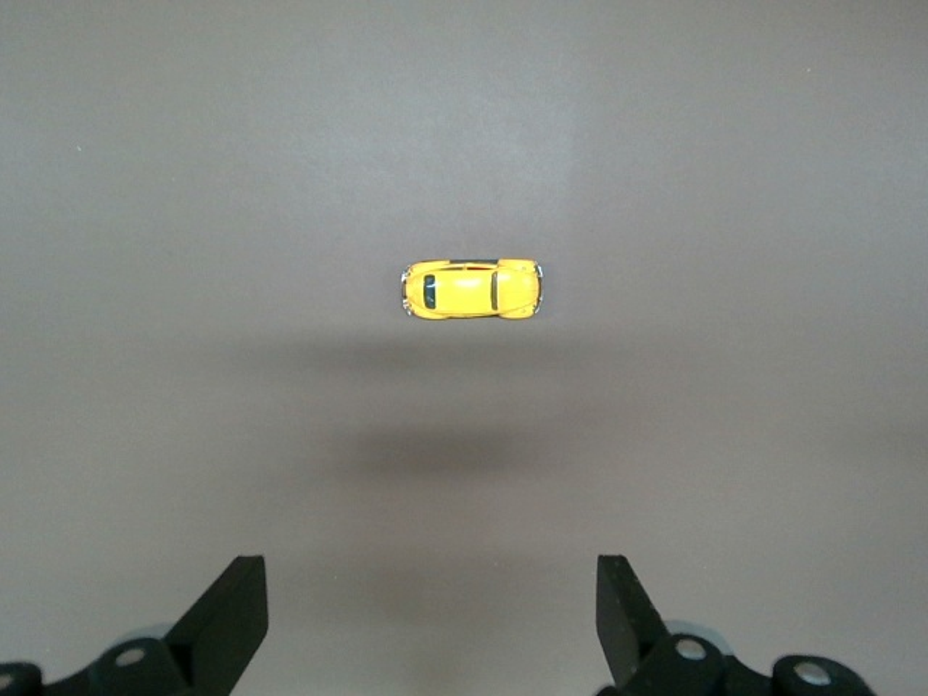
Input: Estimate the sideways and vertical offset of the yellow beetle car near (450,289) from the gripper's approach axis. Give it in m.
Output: Move the gripper 0.004 m to the left and 0.088 m up.
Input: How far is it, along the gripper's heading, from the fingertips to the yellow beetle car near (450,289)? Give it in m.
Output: Roughly 0.267 m ahead of the tips.
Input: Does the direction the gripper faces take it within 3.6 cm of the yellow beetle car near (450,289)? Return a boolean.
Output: False
